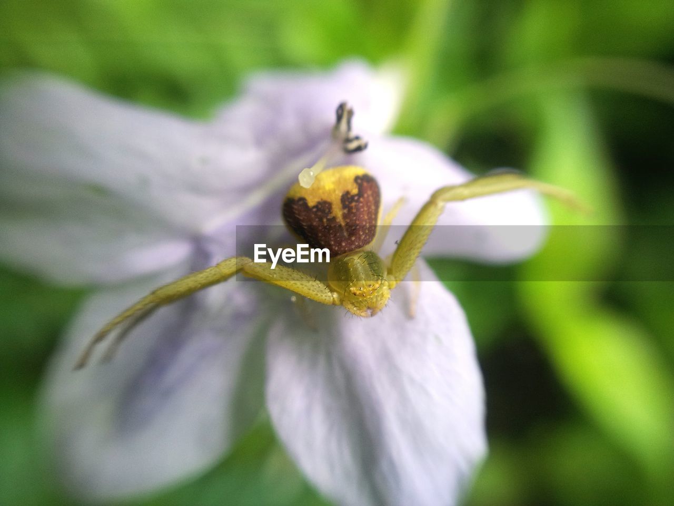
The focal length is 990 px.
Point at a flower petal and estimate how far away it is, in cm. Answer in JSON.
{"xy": [157, 390], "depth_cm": 3.9}
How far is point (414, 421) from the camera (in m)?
0.03
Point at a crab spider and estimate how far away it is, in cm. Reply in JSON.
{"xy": [334, 229], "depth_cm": 3.4}
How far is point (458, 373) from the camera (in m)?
0.03
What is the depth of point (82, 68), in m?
0.05
